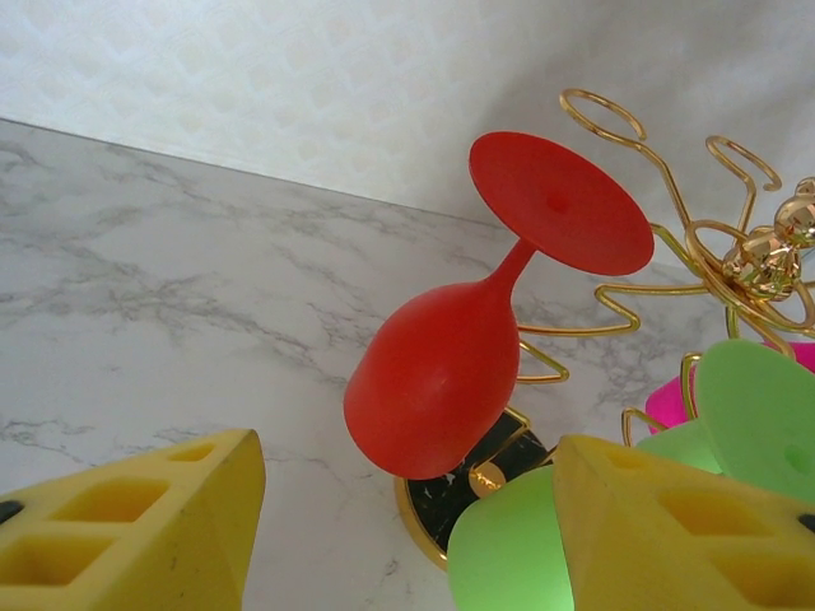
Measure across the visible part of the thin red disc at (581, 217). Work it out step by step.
Actual span ~ 7.4 cm
Opposite edges: (473, 143), (647, 262)
Span in the image = sqrt((647 - 473)**2 + (262 - 143)**2) = 211 px
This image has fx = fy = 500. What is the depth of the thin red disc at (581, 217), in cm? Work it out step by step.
Depth = focal length * actual span / span in the image = 500 * 7.4 / 211 = 17.5 cm
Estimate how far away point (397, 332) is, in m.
0.238
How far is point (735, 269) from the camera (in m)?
0.225
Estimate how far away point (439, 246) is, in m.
0.631
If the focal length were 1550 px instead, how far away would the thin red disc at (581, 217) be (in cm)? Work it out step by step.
Depth = focal length * actual span / span in the image = 1550 * 7.4 / 211 = 54.4 cm
